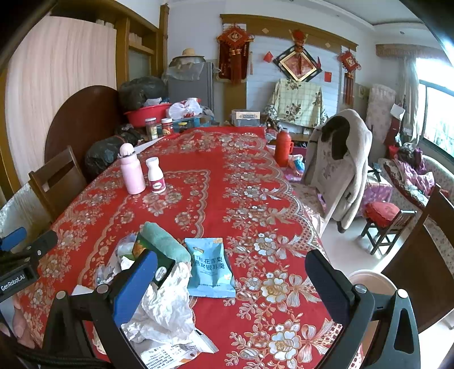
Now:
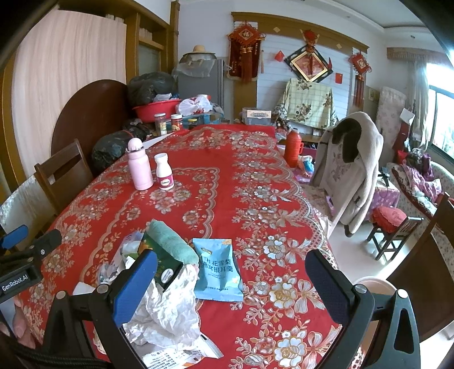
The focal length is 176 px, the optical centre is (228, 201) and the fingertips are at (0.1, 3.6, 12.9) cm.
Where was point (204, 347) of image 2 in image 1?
[200, 342]
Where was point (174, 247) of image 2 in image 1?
[167, 246]
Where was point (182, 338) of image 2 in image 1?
[177, 333]
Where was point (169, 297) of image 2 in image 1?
[164, 294]
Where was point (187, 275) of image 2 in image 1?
[180, 272]
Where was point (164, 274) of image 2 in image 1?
[158, 272]
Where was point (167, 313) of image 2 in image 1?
[162, 310]
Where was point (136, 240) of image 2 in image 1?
[130, 242]
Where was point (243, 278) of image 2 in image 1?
[235, 274]
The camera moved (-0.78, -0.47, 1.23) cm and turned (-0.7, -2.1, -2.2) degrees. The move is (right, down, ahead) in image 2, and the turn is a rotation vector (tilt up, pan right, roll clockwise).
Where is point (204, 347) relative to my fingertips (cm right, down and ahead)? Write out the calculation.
In image 1: (200, 342)
Lens distortion: too large to triangulate
Depth by eye ≈ 17.0 cm
Right of the camera ≈ -3.1 cm
Down from the camera ≈ 19.1 cm
Offset = (right, down, depth) − fingertips = (-3.1, 19.1, 17.0) − (0.1, 3.6, 12.9) = (-3.2, 15.5, 4.1) cm
Between the fingers? no
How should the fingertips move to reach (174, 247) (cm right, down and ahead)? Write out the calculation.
In image 1: (167, 246)
Lens distortion: small
Without the rotation = (167, 246) rotated by (0.7, 2.1, 2.2) degrees = (173, 241)
Shift in y = 241 − 247 = -6 px, too small to triangulate
Depth by eye ≈ 25.2 cm
Right of the camera ≈ -8.1 cm
Down from the camera ≈ 6.9 cm
Offset = (right, down, depth) − fingertips = (-8.1, 6.9, 25.2) − (0.1, 3.6, 12.9) = (-8.2, 3.3, 12.3) cm
Between the fingers? no
